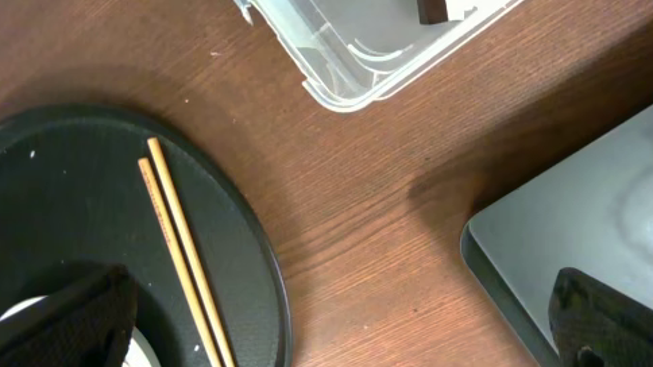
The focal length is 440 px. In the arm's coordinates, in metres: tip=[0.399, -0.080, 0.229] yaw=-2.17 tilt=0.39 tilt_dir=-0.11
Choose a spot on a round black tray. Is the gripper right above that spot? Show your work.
Round black tray: at (39, 216)
Going straight down, the gripper lands at: (402, 149)
Gap right in the picture ≈ -0.323 m
Gap up in the picture ≈ -0.072 m
Picture right, in the arm's axes = (cos(yaw), sin(yaw)) = (cos(-2.17), sin(-2.17)) = (-0.564, -0.826)
Picture up, in the arm's axes = (-sin(yaw), cos(yaw)) = (0.826, -0.564)
Move = gap right × picture right + gap up × picture up = -0.323 × (-0.564, -0.826) + (-0.072) × (0.826, -0.564) = (0.123, 0.307) m
Goal = tip + move = (0.399, -0.080) + (0.123, 0.307) = (0.522, 0.227) m
Distance to move = √(0.123² + 0.307²) = 0.331 m
Lined up (within 0.02 m)? 0.331 ≥ 0.02, so no
